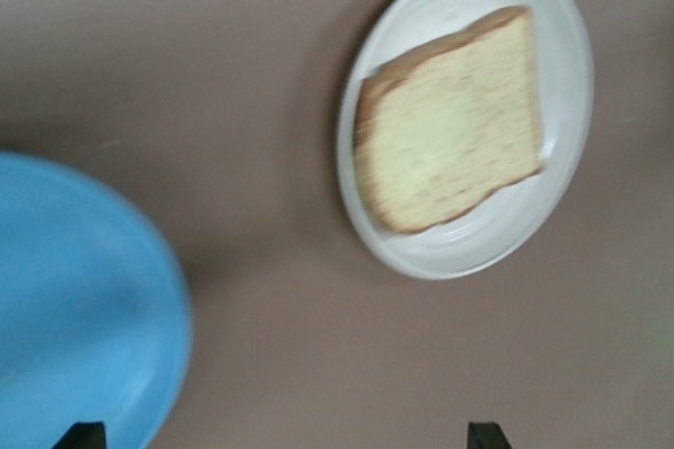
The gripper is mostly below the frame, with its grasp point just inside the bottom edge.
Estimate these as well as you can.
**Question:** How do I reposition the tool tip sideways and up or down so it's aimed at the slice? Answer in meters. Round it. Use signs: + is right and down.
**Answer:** 0.08, -0.09

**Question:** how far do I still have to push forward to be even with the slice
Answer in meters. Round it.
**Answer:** 0.21

